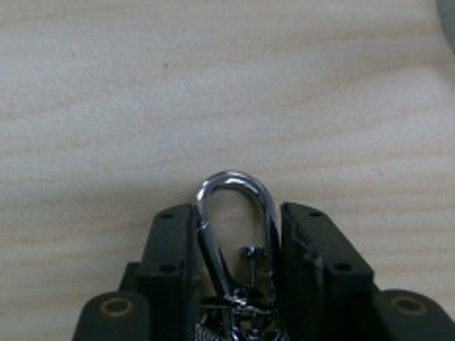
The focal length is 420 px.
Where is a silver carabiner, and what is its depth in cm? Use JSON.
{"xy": [254, 330], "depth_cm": 9.6}
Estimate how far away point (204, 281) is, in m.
0.097
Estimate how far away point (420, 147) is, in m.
0.121
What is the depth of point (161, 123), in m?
0.111
